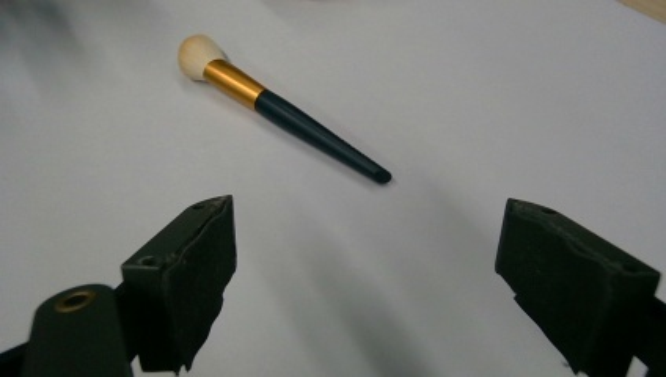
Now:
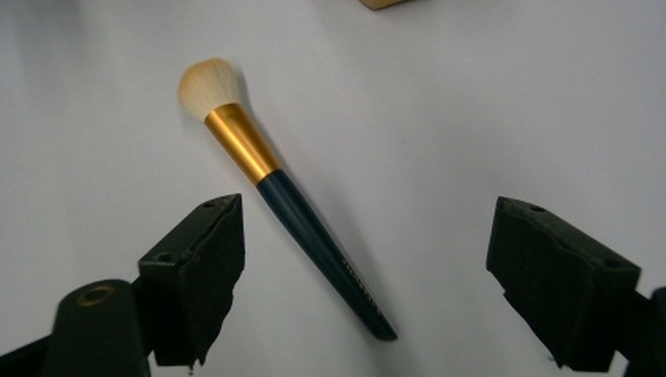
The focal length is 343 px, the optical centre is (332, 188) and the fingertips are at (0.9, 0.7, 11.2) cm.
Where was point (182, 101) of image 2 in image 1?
[184, 61]
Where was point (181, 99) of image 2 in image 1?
[182, 61]
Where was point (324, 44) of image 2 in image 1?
[278, 21]
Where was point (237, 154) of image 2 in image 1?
[233, 88]
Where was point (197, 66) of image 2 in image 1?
[189, 38]
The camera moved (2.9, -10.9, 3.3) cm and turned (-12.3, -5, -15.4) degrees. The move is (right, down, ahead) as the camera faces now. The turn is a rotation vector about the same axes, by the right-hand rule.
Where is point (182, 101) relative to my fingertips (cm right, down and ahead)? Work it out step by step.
Same point in image 1: (184, 61)
Lens distortion: small
With the camera's turn undone = (184, 61) rotated by (12.3, 5, 15.4) degrees = (255, -61)
Shift in y = -61 - 101 = -162 px
Pixels from centre = -61 - 188 = -249 px
Depth = (focal length · move down - pixels from centre · move ahead) / shift = (343 · (-10.9) - (-249) · 3.3) / (-162) = (-3738.7 - (-821.7)) / (-162) = -2917 / (-162) = 18.0 cm
Right of the camera = (x - centre x) · depth / focal length = (182 - 332) · 18.0 / 343 = -7.9 cm
Down from the camera = (y - centre y) · depth / focal length = (101 - 188) · 18.0 / 343 = -4.6 cm
From the fingertips = (right, down, depth) - fingertips = (-7.9, -4.6, 18.0) - (0.9, 0.7, 11.2) = (-8.8, -5.3, 6.8) cm
Between the fingers? no
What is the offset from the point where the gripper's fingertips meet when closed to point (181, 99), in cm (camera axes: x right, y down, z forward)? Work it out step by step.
Same point in image 1: (182, 61)
Lens distortion: small
With the camera's turn undone = (182, 61) rotated by (12.3, 5, 15.4) degrees = (253, -61)
Shift in y = -61 - 99 = -160 px
Pixels from centre = -61 - 188 = -249 px
Depth = (focal length · move down - pixels from centre · move ahead) / shift = (343 · (-10.9) - (-249) · 3.3) / (-160) = (-3738.7 - (-821.7)) / (-160) = -2917 / (-160) = 18.2 cm
Right of the camera = (x - centre x) · depth / focal length = (181 - 332) · 18.2 / 343 = -8.0 cm
Down from the camera = (y - centre y) · depth / focal length = (99 - 188) · 18.2 / 343 = -4.7 cm
From the fingertips = (right, down, depth) - fingertips = (-8.0, -4.7, 18.2) - (0.9, 0.7, 11.2) = (-8.9, -5.4, 7.0) cm
Between the fingers? no
